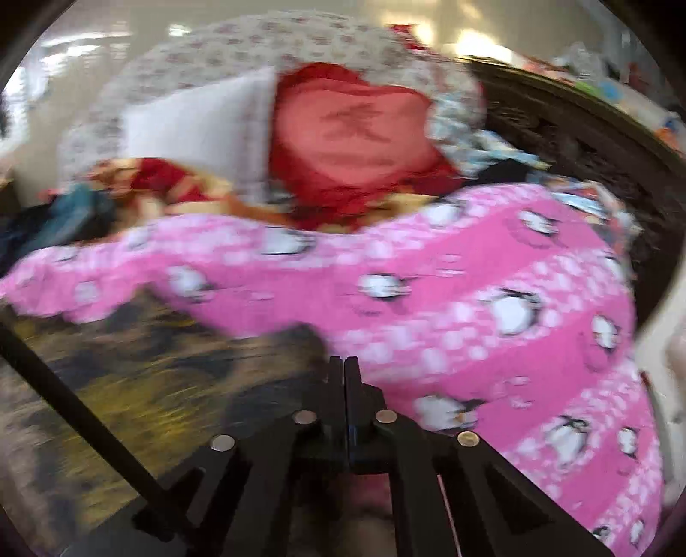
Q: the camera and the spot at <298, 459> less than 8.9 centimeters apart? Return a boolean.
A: true
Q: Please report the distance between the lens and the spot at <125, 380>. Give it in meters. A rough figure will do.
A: 0.12
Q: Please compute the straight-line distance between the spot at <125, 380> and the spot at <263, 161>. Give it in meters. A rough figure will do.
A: 0.48
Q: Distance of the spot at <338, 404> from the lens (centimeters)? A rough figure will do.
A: 9
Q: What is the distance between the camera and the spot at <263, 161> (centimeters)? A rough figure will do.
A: 47
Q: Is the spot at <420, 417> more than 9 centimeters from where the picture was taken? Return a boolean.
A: true
